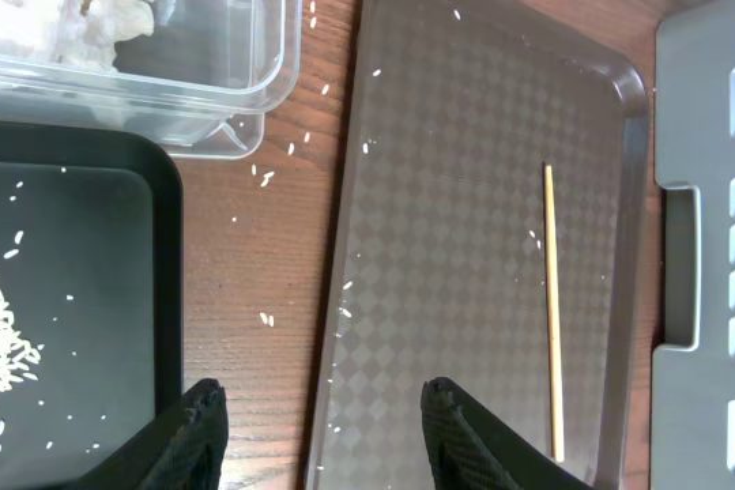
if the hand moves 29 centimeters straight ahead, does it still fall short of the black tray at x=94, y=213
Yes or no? No.
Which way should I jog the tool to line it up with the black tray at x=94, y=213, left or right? The answer is left.
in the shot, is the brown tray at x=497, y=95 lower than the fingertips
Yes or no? No.
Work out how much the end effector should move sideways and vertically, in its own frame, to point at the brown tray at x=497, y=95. It's 13.5 centimeters right and 2.7 centimeters up.
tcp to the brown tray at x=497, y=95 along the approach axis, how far I'd say 27.9 centimeters.
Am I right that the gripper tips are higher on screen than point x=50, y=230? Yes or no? No.
